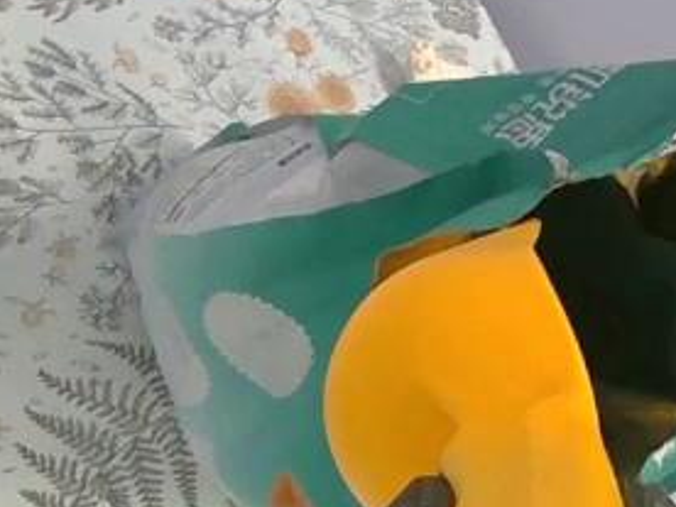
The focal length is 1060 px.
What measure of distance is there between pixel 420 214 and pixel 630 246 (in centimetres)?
6.0

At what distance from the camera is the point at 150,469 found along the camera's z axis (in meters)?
0.52

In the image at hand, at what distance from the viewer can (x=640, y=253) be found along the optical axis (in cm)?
28.9

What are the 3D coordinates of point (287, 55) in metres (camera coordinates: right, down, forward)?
(-0.027, -0.124, 0.703)

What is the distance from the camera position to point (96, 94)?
604mm

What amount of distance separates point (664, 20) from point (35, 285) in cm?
50.7

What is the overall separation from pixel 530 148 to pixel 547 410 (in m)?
0.15

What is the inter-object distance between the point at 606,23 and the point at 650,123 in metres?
0.60

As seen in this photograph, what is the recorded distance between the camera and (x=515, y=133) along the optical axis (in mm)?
284

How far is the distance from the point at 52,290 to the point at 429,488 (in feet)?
1.41

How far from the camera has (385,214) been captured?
0.973 feet

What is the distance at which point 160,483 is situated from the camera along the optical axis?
519 millimetres

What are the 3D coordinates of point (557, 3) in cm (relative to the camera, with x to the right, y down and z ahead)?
(17.8, -20.1, 85.3)

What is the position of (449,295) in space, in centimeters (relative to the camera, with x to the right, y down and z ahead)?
(1.8, 0.7, 16.7)

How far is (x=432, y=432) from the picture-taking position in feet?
0.52

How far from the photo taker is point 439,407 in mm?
155

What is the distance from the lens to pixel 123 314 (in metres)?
0.55
